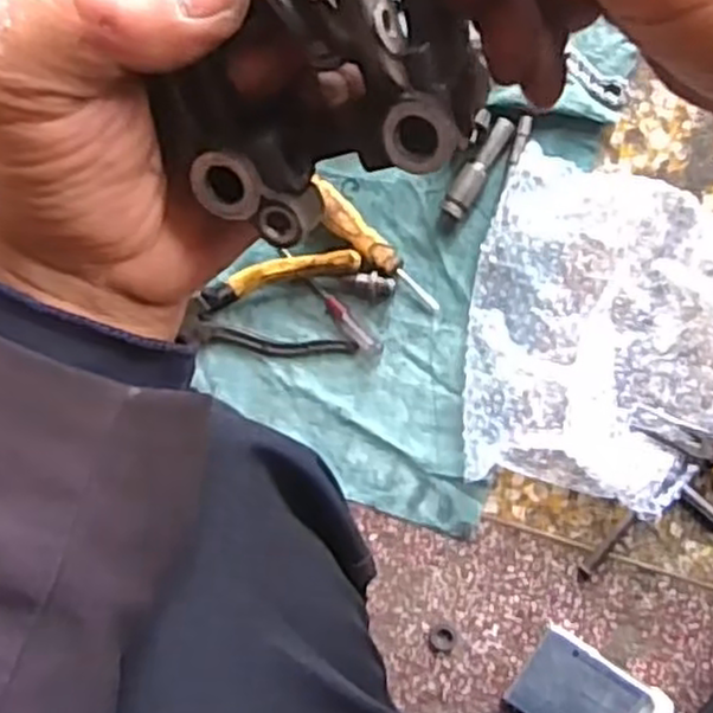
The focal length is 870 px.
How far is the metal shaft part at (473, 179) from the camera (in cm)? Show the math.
Edges: (508, 118), (443, 225)
True span ≈ 9.2 cm
Span in pixels = sqrt((508 - 443)^2 + (225 - 118)^2) = 125 px
Distance from the camera = focal length * true span / span in pixels = 870 * 9.2 / 125 = 64.0 cm
